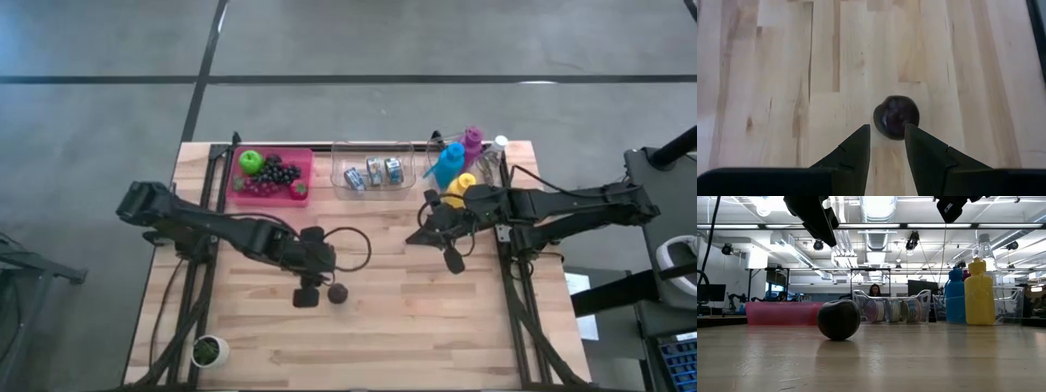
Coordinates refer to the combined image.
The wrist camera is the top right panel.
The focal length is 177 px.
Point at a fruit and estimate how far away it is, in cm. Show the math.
Position in the image: (896, 116)
Edge pixels: (880, 131), (913, 101)
Span in pixels = sqrt((913 - 880)^2 + (131 - 101)^2) = 45 px
Real span ≈ 5.5 cm
Depth = focal length * real span / span in pixels = 177 * 5.5 / 45 = 21.6 cm
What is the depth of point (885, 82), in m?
0.265
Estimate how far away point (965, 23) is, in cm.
29.0
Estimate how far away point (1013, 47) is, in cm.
28.4
